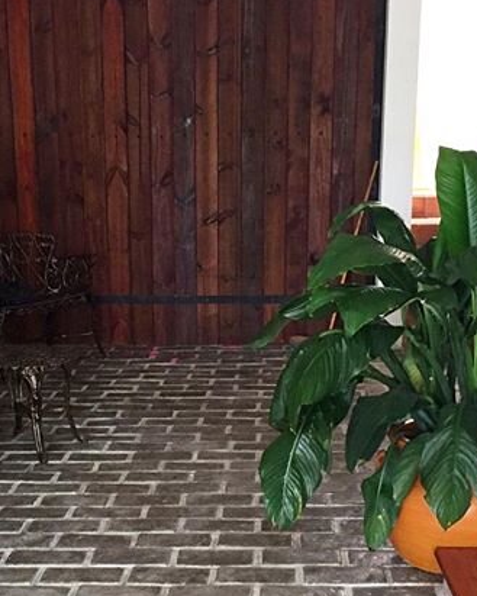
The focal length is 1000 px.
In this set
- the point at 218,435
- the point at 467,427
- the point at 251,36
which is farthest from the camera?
the point at 251,36

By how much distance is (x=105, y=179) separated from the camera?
6.14 meters

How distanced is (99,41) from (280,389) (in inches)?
144

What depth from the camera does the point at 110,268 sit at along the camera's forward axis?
6.21 metres

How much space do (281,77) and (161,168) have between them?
2.90 ft

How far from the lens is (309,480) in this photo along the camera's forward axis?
2.91m

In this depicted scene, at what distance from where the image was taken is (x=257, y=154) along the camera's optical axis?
20.0 ft

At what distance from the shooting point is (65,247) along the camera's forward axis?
6186 mm

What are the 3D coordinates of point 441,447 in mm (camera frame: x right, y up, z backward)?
(555, -408, -2717)

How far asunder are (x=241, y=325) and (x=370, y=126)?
1.42 m

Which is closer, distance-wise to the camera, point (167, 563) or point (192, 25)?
point (167, 563)

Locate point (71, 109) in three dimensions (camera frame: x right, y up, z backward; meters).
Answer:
(-0.99, 1.11, -6.08)

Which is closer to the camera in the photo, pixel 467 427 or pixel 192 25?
pixel 467 427

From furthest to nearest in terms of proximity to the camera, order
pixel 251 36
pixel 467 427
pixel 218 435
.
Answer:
pixel 251 36, pixel 218 435, pixel 467 427

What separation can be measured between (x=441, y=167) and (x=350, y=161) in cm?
325

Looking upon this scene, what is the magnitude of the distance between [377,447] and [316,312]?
1.47 ft

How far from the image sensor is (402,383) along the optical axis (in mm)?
3130

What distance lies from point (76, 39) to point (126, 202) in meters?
0.97

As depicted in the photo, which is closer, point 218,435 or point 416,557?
point 416,557

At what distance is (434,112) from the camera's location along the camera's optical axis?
764 centimetres

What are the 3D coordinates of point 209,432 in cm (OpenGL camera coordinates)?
(-13, -61, -452)

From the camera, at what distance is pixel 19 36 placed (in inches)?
237

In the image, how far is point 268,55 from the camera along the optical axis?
19.7 ft
